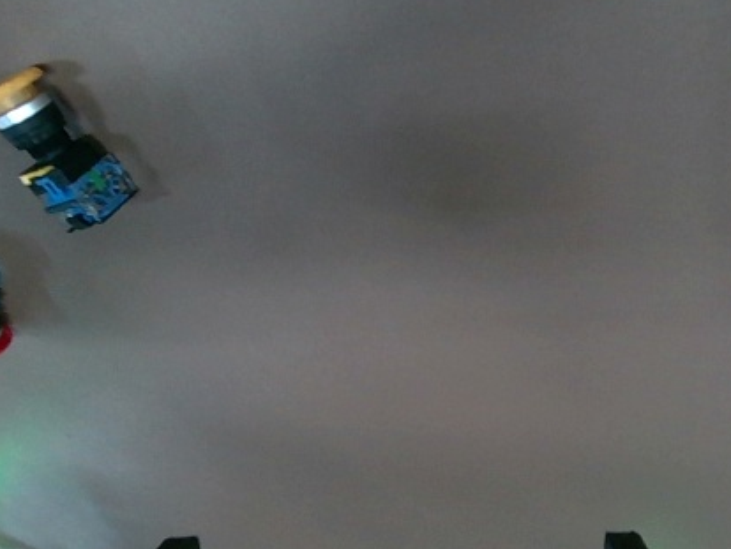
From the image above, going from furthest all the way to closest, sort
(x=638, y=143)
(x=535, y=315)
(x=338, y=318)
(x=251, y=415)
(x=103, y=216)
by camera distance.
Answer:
(x=251, y=415) → (x=338, y=318) → (x=103, y=216) → (x=535, y=315) → (x=638, y=143)

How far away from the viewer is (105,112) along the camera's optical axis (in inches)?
14.53

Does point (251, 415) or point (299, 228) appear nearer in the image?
point (299, 228)

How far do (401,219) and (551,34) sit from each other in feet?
0.393

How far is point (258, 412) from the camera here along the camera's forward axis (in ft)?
1.657

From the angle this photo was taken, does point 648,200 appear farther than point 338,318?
No

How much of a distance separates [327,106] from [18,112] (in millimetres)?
152

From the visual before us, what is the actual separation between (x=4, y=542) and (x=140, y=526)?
0.297m

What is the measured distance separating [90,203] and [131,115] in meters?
0.050

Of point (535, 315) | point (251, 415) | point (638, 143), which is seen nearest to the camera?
point (638, 143)

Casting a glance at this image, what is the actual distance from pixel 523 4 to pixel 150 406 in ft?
1.392

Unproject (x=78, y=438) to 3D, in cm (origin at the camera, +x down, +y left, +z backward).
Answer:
(14.6, 25.2, -63.3)

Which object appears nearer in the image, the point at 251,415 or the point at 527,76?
the point at 527,76

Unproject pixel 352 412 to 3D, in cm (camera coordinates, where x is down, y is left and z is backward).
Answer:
(9.3, 0.8, -46.5)

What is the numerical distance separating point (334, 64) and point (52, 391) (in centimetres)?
41.8

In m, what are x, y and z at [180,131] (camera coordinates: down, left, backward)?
(-0.072, 0.092, -0.359)

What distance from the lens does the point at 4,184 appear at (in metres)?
0.437

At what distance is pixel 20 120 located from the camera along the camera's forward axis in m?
0.352

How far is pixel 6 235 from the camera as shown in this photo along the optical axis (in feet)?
1.542

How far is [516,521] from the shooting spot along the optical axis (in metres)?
0.485

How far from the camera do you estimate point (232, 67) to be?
12.76 inches

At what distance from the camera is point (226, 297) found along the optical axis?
1.417ft

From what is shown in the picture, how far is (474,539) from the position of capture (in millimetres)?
521
